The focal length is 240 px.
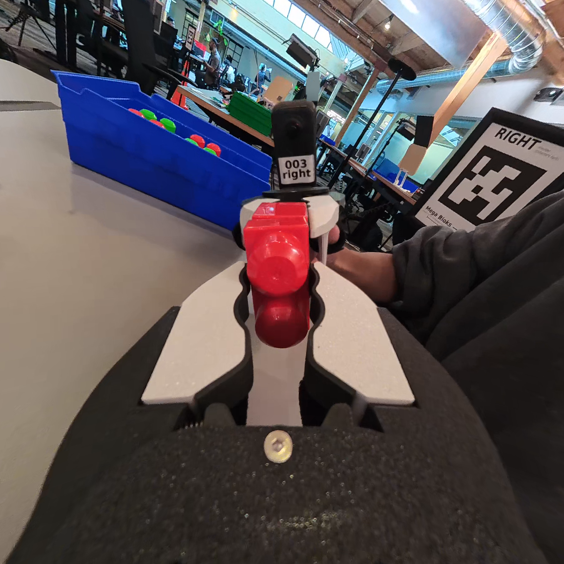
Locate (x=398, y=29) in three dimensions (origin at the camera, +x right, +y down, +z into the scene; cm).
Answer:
(233.1, -504.0, 472.4)

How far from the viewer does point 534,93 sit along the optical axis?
11.179ft

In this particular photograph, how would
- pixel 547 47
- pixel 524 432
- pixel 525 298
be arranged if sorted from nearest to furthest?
pixel 524 432, pixel 525 298, pixel 547 47

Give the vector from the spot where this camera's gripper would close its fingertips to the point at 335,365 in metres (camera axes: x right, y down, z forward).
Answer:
(0.017, 0.034, -0.073)

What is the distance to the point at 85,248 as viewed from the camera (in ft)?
0.79

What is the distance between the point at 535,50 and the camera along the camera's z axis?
279.9cm

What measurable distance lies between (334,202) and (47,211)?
0.978ft

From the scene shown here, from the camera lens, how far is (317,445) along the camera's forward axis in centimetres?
4.9

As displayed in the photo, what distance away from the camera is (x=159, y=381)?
0.215 ft

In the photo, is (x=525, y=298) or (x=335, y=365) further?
(x=525, y=298)

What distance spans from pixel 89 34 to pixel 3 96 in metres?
3.26

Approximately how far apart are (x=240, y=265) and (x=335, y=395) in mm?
76

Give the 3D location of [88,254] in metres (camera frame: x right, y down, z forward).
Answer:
(-0.193, -0.028, 0.237)

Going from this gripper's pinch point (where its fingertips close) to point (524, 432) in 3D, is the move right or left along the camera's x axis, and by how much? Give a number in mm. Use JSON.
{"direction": "right", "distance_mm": 256}

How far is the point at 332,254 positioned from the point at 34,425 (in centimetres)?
40.3

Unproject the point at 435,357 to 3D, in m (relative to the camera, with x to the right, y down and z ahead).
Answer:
(0.252, 0.124, 0.389)

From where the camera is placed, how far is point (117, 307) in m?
0.21

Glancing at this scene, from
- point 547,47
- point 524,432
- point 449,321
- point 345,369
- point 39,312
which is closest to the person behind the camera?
point 345,369

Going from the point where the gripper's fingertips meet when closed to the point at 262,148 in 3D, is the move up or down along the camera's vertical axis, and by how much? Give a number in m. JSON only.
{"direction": "up", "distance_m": 0.955}

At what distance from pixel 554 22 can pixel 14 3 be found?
7635 mm

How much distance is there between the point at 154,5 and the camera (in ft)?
9.38

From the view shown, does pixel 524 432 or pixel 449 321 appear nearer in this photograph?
pixel 524 432

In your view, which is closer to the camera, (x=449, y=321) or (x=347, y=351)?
(x=347, y=351)

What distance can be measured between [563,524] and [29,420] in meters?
0.41

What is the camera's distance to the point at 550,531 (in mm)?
202

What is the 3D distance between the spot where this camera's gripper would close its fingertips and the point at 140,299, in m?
0.16

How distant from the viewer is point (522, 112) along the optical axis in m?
3.53
